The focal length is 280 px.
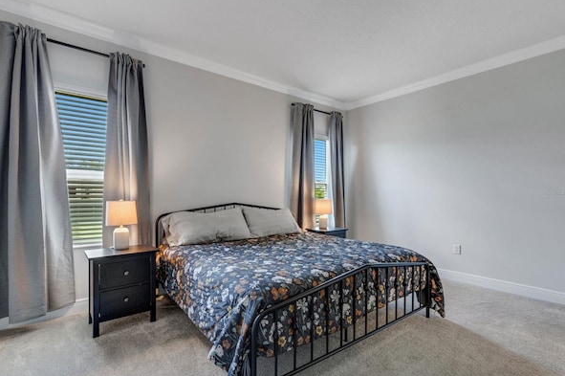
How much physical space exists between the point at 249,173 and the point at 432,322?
2.69 m

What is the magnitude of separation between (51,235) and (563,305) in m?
5.15

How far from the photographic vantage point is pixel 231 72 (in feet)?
12.3

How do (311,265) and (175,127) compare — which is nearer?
(311,265)

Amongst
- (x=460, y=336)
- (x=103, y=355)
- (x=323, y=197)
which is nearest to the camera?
(x=103, y=355)

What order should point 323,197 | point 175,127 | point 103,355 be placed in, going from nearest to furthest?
1. point 103,355
2. point 175,127
3. point 323,197

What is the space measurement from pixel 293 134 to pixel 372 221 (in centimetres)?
202

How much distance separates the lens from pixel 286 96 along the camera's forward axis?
14.5ft

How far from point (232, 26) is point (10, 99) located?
2045mm

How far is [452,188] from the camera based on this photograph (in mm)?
3969

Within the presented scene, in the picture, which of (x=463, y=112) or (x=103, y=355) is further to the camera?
(x=463, y=112)

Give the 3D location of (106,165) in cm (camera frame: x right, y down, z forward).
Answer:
(-175, -23, 277)

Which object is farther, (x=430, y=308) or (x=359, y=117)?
(x=359, y=117)

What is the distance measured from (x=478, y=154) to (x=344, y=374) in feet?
10.7

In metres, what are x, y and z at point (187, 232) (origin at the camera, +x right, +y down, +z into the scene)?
(-0.96, 0.45, 2.86)

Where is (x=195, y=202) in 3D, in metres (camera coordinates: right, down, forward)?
(-1.07, 0.18, 3.45)

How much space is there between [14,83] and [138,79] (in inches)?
39.7

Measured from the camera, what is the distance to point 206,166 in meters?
3.55

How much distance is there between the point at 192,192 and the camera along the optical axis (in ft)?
11.3

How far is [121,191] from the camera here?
9.31ft

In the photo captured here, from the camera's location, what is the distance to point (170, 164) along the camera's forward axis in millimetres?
3277

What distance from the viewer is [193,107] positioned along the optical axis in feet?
11.4

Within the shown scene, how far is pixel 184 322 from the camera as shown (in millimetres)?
2548
